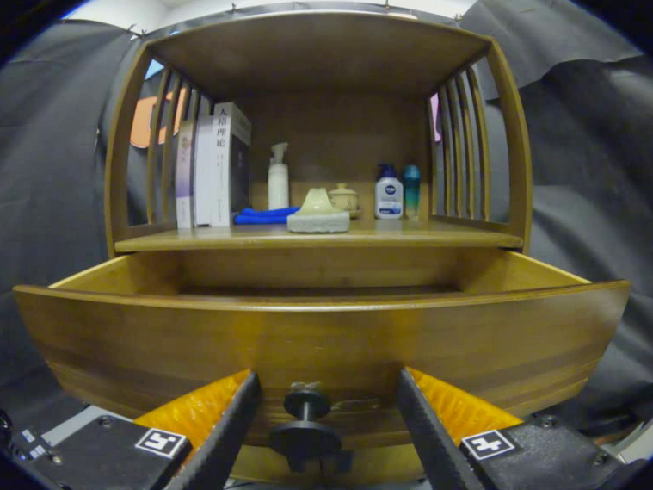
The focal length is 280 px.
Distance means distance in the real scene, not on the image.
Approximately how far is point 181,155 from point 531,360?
0.55 m

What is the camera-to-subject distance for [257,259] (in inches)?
17.10

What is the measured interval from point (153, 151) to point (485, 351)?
52.2 cm

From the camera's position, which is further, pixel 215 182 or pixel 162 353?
pixel 215 182

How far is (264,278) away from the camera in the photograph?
0.44 metres

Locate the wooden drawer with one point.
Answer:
[318,340]

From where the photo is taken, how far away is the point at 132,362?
136mm

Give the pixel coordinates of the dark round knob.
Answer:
(304, 424)

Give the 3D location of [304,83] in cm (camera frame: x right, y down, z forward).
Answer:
(-5.2, -43.2, 53.3)

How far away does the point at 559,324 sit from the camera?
0.449 ft

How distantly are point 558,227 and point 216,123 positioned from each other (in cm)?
103.0

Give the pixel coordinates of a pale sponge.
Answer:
(318,221)

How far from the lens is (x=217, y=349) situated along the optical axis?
13.4 cm

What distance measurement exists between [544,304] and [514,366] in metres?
0.05

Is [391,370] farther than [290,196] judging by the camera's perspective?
No

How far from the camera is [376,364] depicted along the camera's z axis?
0.14 meters

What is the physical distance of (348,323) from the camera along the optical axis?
0.434ft

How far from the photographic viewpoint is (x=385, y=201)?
1.846ft

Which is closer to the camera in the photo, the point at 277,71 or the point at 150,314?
the point at 150,314

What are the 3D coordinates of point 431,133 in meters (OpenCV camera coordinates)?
(0.243, -0.310, 0.573)

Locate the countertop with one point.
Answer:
(465, 234)
